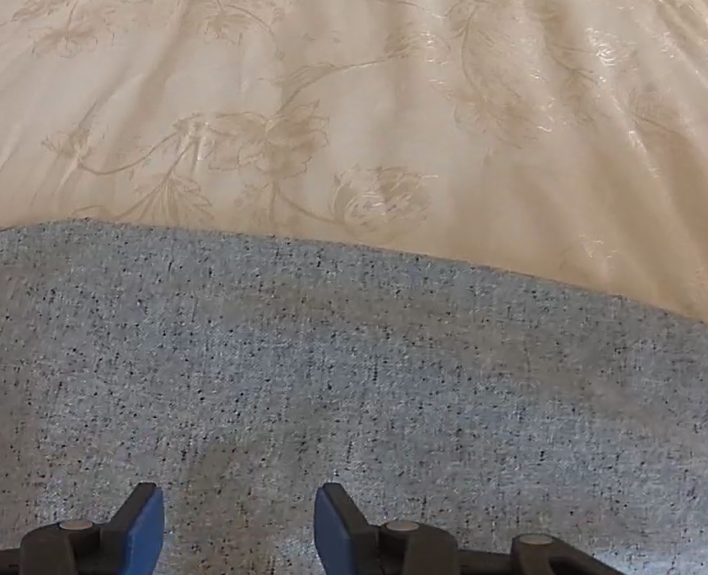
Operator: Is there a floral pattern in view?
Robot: Yes, there is a floral pattern on the cream fabric.
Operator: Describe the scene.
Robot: A speckled grey cloth fills the lower part of the view, next to a shiny cream fabric with a floral pattern. Two dark gripper fingers with blue inner pads reach in from the bottom edge, with nothing between them but the grey cloth.
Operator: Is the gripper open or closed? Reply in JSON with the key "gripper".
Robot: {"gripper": "open"}
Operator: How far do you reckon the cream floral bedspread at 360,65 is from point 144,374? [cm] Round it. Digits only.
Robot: 25
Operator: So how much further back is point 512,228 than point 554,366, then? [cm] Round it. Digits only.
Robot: 5
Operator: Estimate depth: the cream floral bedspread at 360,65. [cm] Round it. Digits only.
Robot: 39
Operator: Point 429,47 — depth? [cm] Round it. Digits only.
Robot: 41
